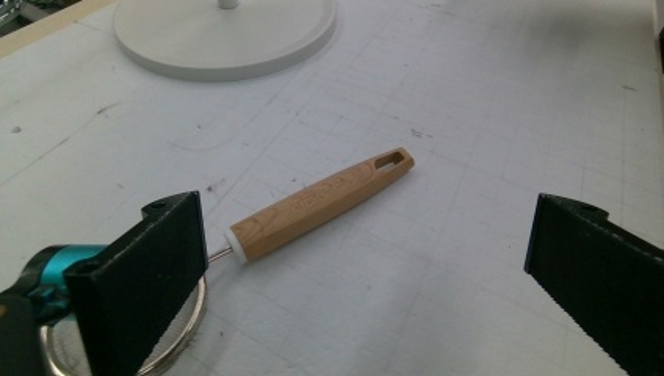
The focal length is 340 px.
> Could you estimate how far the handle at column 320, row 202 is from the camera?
around 7.3 inches
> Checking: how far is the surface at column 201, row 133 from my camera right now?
around 9.4 inches
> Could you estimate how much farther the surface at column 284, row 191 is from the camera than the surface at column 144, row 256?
around 5.6 inches
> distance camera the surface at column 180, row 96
around 10.4 inches
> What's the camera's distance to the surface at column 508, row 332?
around 6.4 inches
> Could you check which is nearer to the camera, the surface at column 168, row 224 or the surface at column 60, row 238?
the surface at column 168, row 224
